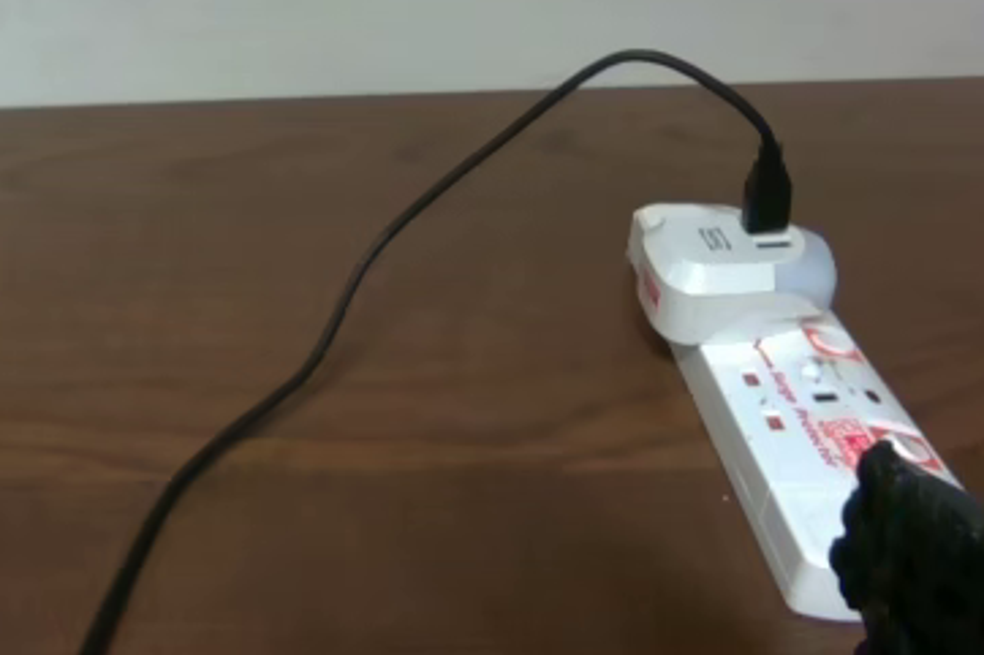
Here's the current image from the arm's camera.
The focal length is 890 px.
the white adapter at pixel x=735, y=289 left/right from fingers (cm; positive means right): +13.0
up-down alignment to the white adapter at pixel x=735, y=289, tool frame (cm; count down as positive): +8.6
